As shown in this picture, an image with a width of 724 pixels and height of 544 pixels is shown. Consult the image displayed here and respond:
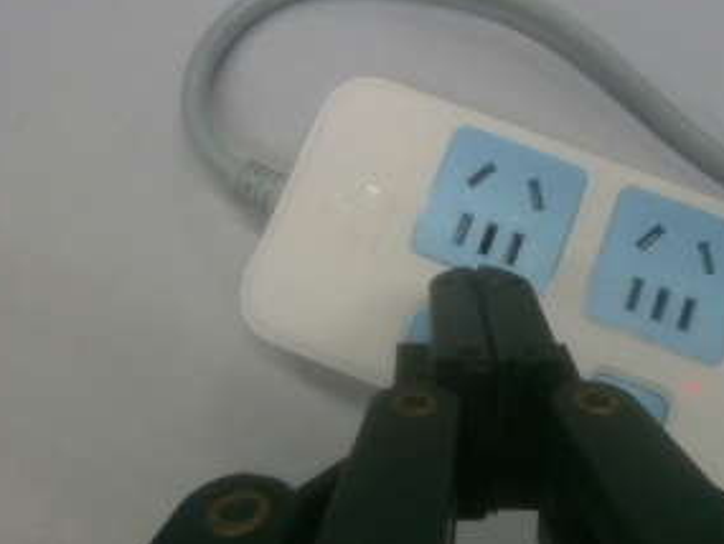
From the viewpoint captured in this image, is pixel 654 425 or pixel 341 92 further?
pixel 341 92

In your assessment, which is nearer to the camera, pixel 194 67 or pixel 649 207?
pixel 649 207

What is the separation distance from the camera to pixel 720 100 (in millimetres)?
153

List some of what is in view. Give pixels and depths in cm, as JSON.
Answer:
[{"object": "small blue switch button", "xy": [417, 326], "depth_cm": 12.4}]

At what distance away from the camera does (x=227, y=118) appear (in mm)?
171

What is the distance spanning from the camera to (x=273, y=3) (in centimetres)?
17.4

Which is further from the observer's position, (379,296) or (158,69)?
(158,69)

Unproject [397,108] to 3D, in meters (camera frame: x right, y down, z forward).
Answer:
(0.009, -0.040, 0.135)

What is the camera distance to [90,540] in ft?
0.505

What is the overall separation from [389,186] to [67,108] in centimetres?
11.0

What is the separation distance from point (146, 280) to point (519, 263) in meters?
0.105

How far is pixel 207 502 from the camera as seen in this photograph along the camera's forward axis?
0.194 ft

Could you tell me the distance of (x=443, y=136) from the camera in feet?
0.433

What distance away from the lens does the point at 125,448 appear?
0.515 feet

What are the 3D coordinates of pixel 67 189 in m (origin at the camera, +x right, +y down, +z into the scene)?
(-0.086, -0.024, 0.173)

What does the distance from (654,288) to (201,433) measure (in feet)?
0.400

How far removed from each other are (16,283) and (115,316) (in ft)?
0.102

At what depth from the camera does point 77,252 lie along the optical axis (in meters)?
0.169
